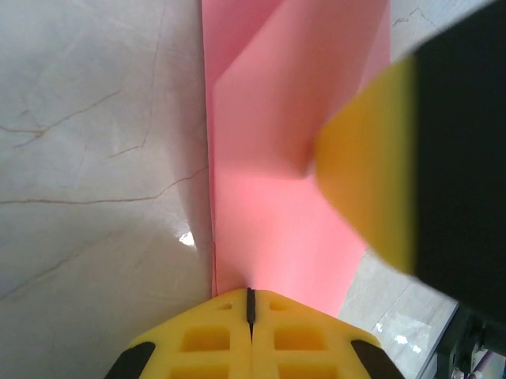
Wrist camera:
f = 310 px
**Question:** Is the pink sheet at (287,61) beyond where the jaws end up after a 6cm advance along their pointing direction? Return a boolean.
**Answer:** false

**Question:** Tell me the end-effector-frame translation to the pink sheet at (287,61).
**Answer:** You'd move 0.4in to the right, 2.6in up and 1.1in forward.

